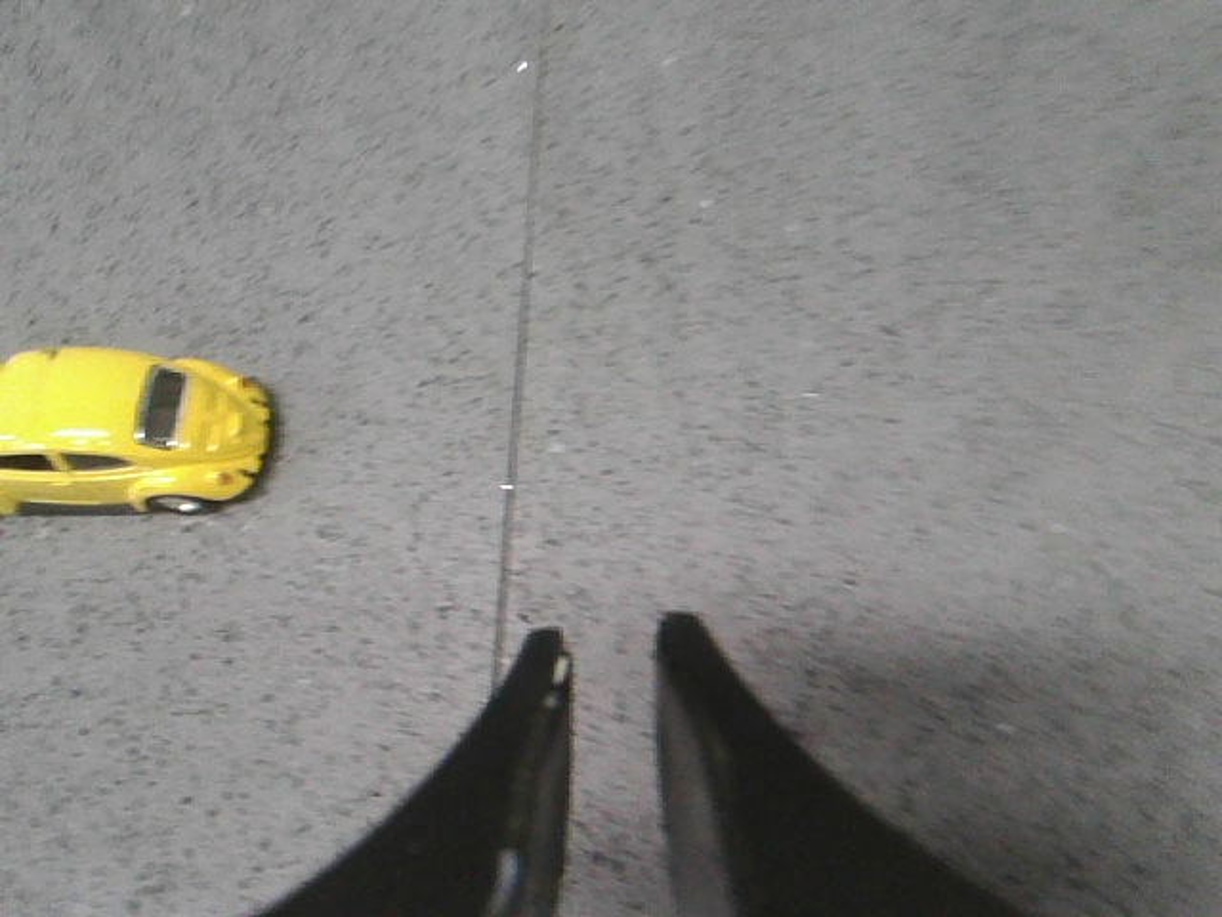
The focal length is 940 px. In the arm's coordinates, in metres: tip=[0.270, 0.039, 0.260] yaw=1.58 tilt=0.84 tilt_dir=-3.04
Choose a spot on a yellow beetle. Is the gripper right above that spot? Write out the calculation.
Yellow beetle: at (107, 428)
Going straight down, the gripper lands at: (686, 819)
Gap right in the image ~ -0.160 m
Gap up in the image ~ 0.104 m
Image right, in the arm's axes = (cos(yaw), sin(yaw)) = (cos(1.58), sin(1.58)) = (-0.009, 1.000)
Image up, in the arm's axes = (-sin(yaw), cos(yaw)) = (-1.000, -0.009)
Move = gap right * image right + gap up * image up = -0.160 * (-0.009, 1.000) + 0.104 * (-1.000, -0.009) = (-0.103, -0.161) m
New position = tip + move = (0.270, 0.039) + (-0.103, -0.161) = (0.167, -0.122) m
Distance to move = sqrt((-0.103)**2 + (-0.161)**2) = 0.191 m
Lined up (within 0.02 m)? 0.191 >= 0.02, so no
